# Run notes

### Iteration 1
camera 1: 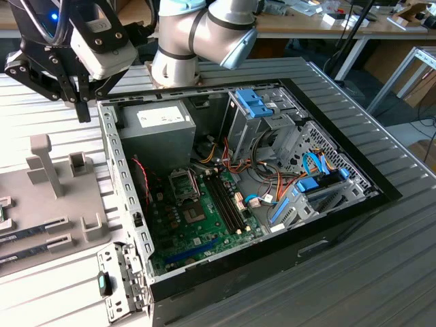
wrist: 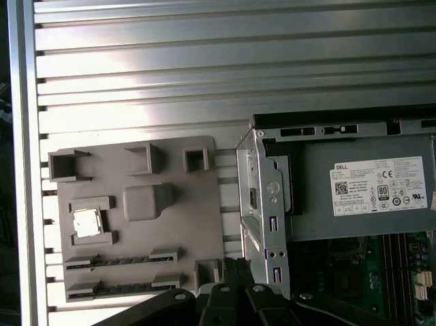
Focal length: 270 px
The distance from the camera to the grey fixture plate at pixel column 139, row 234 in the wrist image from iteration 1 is 0.361 m.

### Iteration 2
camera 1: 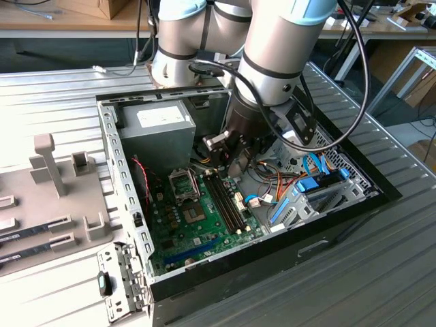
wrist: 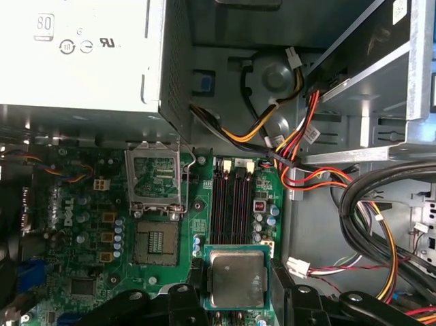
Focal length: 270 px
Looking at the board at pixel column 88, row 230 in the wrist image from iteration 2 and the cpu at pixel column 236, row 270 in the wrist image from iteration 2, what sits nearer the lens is the cpu.
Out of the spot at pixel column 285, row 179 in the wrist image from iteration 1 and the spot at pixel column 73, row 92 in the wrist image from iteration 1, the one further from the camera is the spot at pixel column 73, row 92 in the wrist image from iteration 1.
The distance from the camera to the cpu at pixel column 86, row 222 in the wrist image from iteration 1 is 0.348 m.
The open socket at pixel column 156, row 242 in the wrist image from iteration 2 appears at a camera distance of 0.253 m.
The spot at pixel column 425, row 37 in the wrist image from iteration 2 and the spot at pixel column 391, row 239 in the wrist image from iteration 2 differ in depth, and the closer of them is the spot at pixel column 425, row 37 in the wrist image from iteration 2.
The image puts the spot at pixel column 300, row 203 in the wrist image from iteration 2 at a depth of 0.273 m.
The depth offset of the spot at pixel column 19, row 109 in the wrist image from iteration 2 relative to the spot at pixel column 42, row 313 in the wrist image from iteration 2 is -0.128 m.
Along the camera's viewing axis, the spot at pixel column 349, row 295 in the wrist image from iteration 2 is 0.106 m out.
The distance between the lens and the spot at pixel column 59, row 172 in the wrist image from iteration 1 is 0.338 m.
